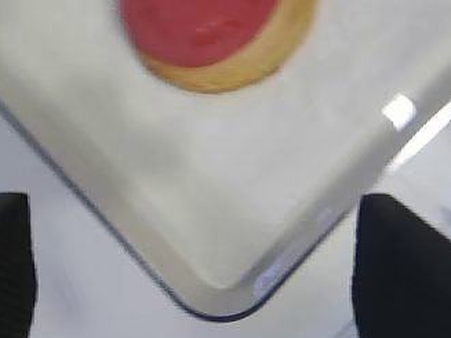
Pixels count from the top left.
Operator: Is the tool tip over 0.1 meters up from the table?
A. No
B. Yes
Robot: B
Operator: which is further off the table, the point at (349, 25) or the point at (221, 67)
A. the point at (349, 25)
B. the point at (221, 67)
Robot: B
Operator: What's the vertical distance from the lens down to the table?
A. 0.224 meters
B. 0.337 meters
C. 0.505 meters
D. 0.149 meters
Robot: B
